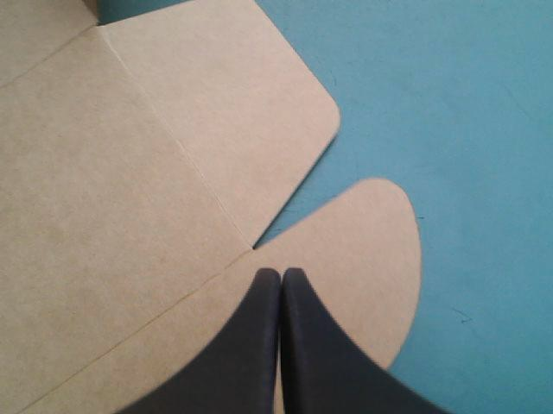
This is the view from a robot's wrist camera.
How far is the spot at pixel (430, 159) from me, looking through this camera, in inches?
roughly 10.8in
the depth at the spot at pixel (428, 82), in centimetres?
roughly 28.9cm
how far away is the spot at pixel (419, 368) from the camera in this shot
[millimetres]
roughly 245mm
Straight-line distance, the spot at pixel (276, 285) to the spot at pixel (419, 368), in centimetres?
roughly 18.0cm
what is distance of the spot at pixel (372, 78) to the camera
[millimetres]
roughly 291mm
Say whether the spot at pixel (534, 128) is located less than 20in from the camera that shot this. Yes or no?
yes
